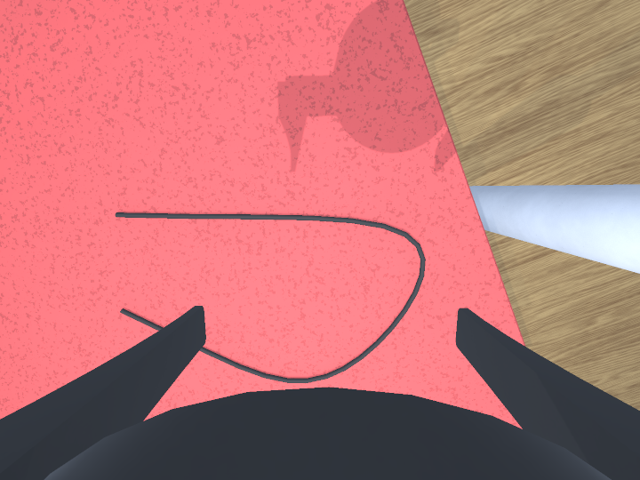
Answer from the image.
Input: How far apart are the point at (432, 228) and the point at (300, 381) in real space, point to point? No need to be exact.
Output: 21 centimetres
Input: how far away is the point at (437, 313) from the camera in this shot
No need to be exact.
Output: 29 centimetres
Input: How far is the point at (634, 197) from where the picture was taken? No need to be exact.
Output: 28 centimetres
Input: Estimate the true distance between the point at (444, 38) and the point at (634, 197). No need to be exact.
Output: 102 centimetres
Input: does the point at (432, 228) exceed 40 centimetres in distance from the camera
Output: No
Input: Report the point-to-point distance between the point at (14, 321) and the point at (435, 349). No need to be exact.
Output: 45 centimetres
